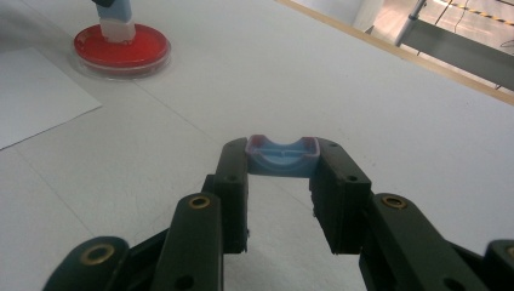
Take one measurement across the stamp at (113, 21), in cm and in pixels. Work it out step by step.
Real size ≈ 2.6 cm
Endpoints: (100, 24), (131, 18)
Apparent size = √((131 − 100)² + (24 − 18)²) = 32 px
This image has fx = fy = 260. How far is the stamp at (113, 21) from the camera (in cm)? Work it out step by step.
Distance = focal length × real size / apparent size = 260 × 2.6 / 32 = 21.1 cm
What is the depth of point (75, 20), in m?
0.271
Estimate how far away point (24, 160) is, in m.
0.152
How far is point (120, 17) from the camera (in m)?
0.216
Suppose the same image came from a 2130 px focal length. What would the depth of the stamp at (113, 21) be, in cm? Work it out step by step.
Distance = focal length × real size / apparent size = 2130 × 2.6 / 32 = 173.1 cm
